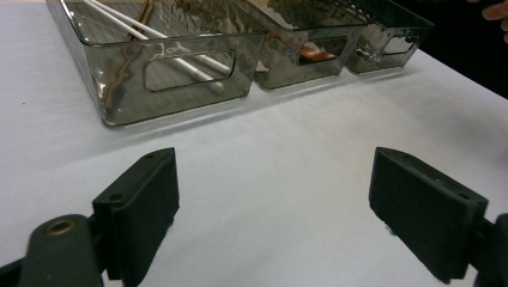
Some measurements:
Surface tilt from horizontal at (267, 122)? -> roughly 0 deg
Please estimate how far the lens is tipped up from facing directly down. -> roughly 45 deg
